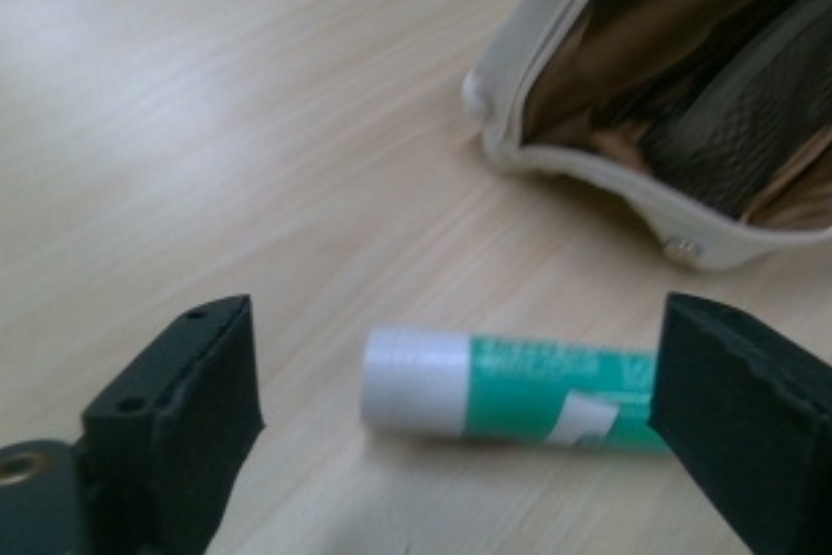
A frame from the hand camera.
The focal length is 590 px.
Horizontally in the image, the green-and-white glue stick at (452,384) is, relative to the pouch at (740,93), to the left.
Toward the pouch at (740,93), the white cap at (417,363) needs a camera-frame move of 100 mm to the right, 78 mm up and 35 mm forward.
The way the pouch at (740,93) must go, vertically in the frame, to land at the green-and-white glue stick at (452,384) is down.
